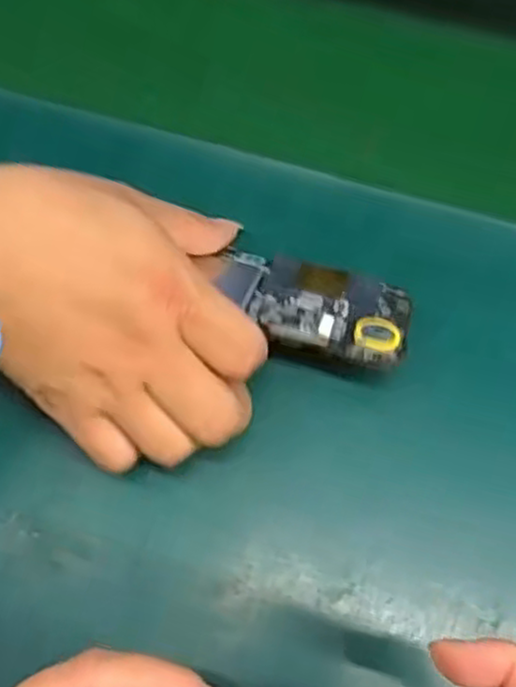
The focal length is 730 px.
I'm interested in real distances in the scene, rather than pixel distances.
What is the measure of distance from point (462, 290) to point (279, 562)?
163 mm

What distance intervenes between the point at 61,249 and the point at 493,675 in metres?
0.206

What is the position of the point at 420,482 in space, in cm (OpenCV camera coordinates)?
(7.7, 6.6, 34.3)

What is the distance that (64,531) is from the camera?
0.322m

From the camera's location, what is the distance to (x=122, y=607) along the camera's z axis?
1.039 feet

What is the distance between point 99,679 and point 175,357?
0.132 metres

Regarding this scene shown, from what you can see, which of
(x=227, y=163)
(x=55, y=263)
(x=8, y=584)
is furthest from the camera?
(x=227, y=163)

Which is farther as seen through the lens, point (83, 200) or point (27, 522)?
point (27, 522)

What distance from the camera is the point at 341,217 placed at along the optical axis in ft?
1.254

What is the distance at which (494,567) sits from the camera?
1.055 ft

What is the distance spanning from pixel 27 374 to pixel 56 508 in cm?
6.7

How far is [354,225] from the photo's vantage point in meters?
0.380

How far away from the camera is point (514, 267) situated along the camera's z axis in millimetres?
368

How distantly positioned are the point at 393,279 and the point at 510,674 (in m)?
0.213

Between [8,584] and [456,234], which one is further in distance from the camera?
[456,234]

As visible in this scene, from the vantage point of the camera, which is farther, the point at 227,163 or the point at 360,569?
the point at 227,163

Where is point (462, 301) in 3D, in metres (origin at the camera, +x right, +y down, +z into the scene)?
(0.103, -0.021, 0.368)

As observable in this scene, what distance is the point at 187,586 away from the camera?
1.050 feet

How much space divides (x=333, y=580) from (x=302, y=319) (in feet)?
0.387

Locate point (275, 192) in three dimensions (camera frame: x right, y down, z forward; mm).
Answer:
(10, -80, 393)

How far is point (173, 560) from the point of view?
324 millimetres

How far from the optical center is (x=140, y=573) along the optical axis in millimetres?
321

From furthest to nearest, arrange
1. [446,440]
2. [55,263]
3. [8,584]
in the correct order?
[446,440]
[8,584]
[55,263]
